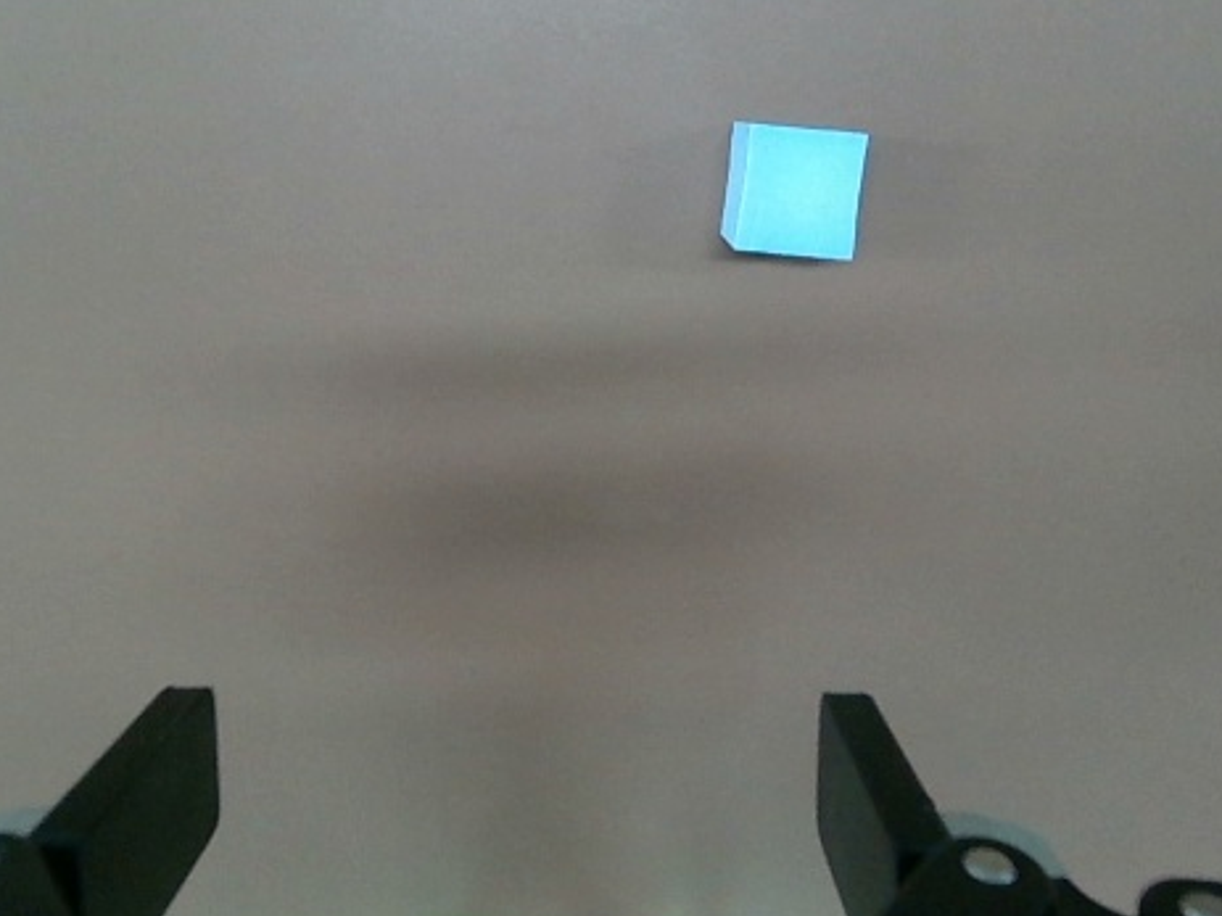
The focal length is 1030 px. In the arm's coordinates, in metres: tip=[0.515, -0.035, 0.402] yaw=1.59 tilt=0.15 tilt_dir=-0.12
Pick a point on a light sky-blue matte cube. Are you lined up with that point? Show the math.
Light sky-blue matte cube: at (793, 194)
Going straight down, the gripper lands at: (582, 264)
Offset right in the image: about 0.107 m
Offset up in the image: about 0.041 m
Image right, in the arm's axes = (cos(yaw), sin(yaw)) = (cos(1.59), sin(1.59)) = (-0.019, 1.000)
Image up, in the arm's axes = (-sin(yaw), cos(yaw)) = (-1.000, -0.019)
Move = offset right * image right + offset up * image up = 0.107 * (-0.019, 1.000) + 0.041 * (-1.000, -0.019) = (-0.043, 0.106) m
New position = tip + move = (0.515, -0.035) + (-0.043, 0.106) = (0.472, 0.071) m
Distance to move = sqrt((-0.043)^2 + 0.106^2) = 0.114 m
Lined up (within 0.02 m)? 0.114 >= 0.02, so no
